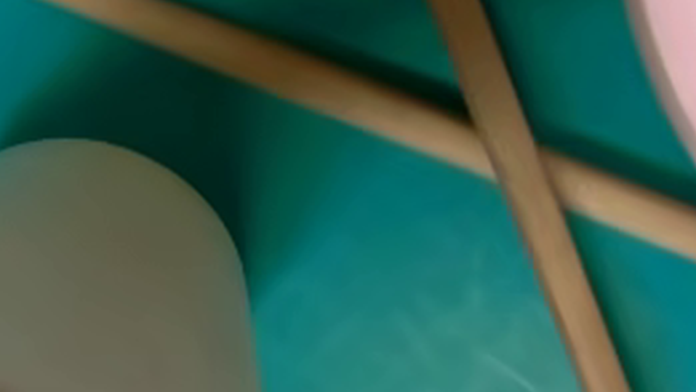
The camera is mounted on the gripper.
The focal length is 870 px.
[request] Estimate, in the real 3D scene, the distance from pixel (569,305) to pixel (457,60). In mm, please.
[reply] 45 mm
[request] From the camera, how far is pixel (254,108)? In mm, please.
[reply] 144 mm
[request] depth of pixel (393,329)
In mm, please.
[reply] 156 mm
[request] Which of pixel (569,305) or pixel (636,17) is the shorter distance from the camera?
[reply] pixel (636,17)
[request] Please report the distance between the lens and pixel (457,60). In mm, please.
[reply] 134 mm
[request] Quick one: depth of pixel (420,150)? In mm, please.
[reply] 143 mm
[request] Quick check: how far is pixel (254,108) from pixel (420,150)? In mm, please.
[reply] 28 mm
